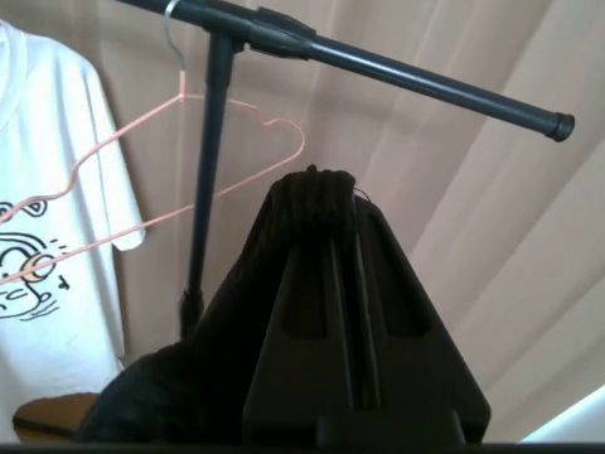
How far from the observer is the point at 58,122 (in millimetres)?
539

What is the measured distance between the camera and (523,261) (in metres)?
0.745

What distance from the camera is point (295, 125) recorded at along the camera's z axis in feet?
2.123

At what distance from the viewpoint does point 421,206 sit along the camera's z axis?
0.711 metres

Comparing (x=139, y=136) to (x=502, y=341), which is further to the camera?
(x=502, y=341)

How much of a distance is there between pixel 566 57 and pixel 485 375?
29.99 inches

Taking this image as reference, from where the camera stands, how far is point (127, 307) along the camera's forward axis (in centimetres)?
97.9

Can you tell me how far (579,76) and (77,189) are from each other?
71.8 centimetres

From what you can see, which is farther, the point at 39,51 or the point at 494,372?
the point at 494,372

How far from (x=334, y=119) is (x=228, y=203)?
26.3 cm

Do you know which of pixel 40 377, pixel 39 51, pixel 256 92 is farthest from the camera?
pixel 40 377

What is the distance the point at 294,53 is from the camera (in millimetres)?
334

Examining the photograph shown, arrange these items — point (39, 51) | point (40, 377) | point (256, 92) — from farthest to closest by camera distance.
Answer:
point (40, 377), point (256, 92), point (39, 51)

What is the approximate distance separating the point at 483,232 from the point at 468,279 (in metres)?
0.120

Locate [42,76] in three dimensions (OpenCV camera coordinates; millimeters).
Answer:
(-314, -182, 496)

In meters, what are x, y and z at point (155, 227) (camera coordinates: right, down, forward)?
(-0.302, 0.001, 0.851)

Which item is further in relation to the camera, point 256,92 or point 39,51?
point 256,92

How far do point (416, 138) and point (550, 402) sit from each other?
2.729 ft

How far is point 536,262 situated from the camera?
73.8 cm

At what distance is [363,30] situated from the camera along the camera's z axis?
0.545 m

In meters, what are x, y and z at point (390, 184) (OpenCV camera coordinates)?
(0.149, -0.071, 0.694)

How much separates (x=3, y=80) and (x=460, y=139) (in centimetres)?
59.8

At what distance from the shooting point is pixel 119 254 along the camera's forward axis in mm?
863
